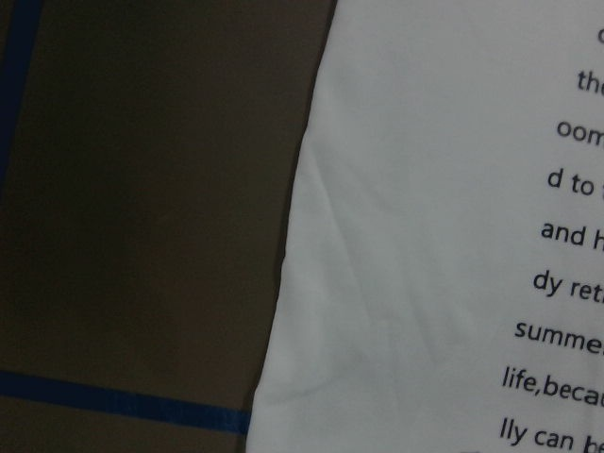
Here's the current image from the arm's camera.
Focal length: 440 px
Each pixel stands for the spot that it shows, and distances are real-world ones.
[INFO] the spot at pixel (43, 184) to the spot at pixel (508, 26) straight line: 0.196m
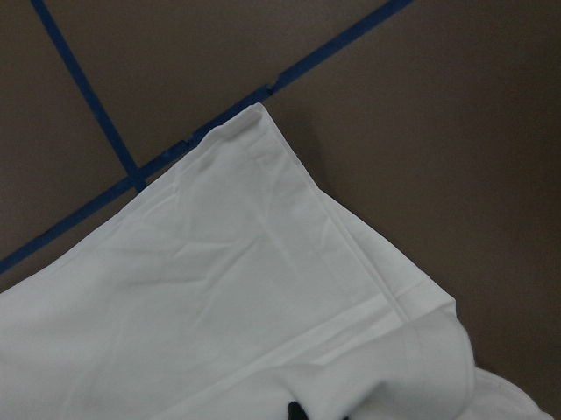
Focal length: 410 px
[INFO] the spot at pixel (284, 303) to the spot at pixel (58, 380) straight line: 0.196m
